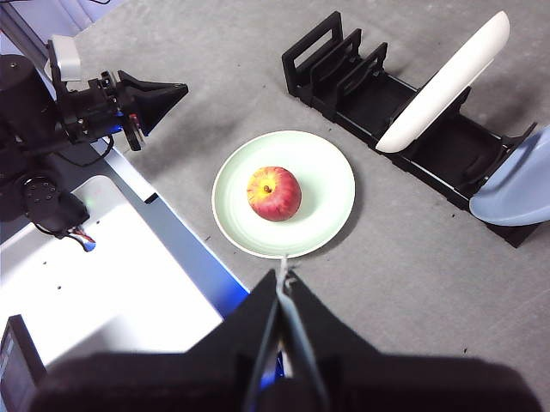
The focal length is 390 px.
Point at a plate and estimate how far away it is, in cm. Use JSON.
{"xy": [321, 171], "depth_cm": 55.6}
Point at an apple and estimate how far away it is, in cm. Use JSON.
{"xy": [273, 192], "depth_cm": 48.5}
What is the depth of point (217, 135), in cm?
62.2
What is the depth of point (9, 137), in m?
0.413
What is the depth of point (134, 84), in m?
0.472
